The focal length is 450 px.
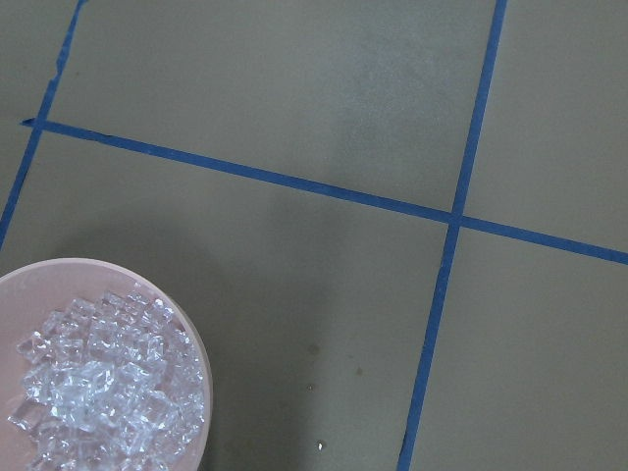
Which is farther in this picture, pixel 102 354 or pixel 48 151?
pixel 48 151

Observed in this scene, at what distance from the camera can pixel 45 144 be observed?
43.2 cm

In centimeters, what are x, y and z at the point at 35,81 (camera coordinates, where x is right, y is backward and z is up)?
(-27.3, -44.2, 14.9)

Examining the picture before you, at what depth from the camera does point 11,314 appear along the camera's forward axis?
349mm

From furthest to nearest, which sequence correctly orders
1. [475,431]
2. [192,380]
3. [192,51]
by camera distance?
[192,51] → [475,431] → [192,380]

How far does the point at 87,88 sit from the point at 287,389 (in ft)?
1.12

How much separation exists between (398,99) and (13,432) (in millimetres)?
431

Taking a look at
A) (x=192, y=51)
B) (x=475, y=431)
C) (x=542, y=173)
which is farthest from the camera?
(x=192, y=51)

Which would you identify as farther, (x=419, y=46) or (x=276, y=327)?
(x=419, y=46)

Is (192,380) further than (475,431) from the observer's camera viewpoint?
No

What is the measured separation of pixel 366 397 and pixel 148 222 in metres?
0.25

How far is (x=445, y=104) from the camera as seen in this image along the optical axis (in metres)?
0.42

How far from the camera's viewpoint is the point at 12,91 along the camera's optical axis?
1.448ft

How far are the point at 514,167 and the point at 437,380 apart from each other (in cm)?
20.2

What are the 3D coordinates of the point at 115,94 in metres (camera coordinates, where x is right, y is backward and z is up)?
(-0.192, -0.436, 0.134)

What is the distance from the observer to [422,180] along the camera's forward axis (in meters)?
0.41

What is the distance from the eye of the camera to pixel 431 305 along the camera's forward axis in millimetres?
395

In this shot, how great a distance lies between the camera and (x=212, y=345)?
39.7 centimetres

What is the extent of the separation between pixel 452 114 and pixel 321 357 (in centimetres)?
25.1

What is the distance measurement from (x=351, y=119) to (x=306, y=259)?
13.8 centimetres

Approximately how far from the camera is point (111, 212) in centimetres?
41.9

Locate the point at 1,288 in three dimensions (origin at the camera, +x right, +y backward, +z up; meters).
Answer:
(-0.223, -0.321, -0.039)

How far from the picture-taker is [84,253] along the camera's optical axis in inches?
16.30
